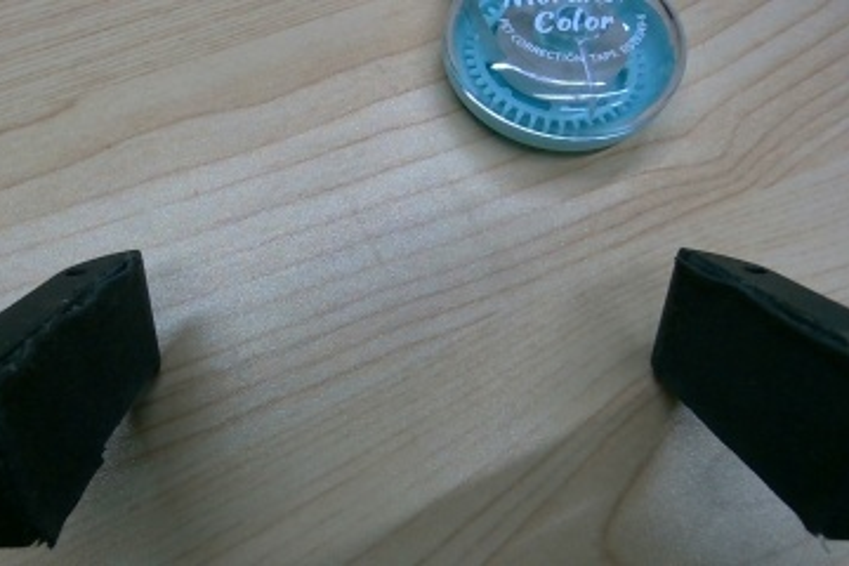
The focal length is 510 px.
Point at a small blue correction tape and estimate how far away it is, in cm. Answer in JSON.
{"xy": [562, 64], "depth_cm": 10.6}
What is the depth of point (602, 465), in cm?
8.9
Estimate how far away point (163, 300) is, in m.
0.099
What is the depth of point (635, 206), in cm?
10.8
